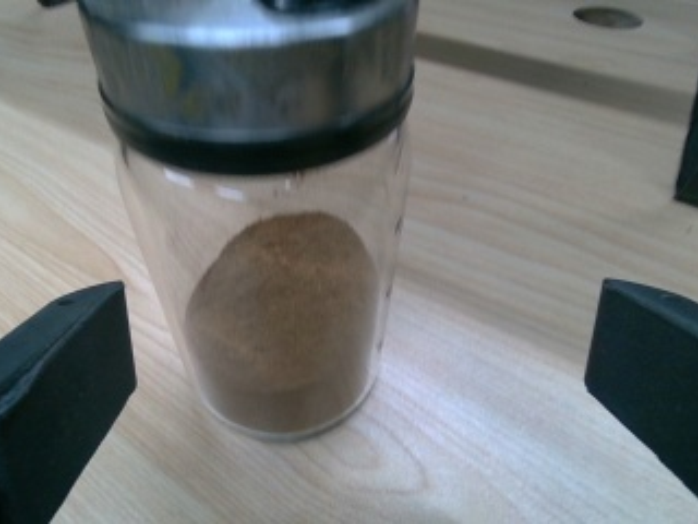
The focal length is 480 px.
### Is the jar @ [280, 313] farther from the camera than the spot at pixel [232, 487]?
No

